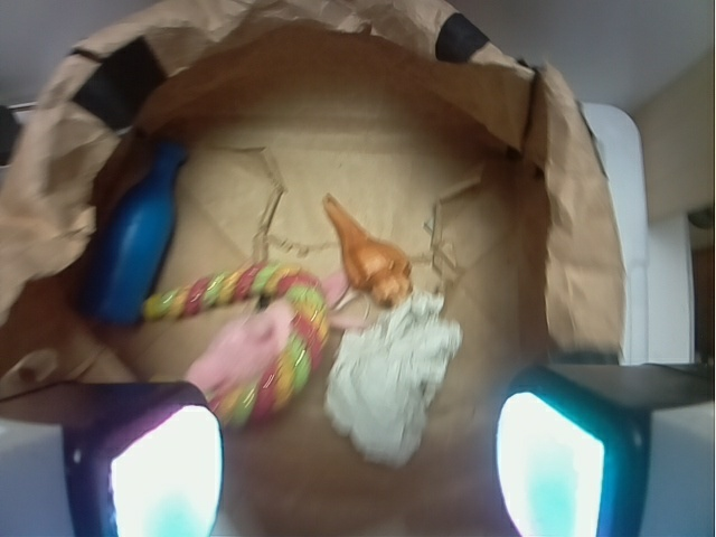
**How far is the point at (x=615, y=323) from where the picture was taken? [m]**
About 0.121 metres

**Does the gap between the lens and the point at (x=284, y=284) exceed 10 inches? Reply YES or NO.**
NO

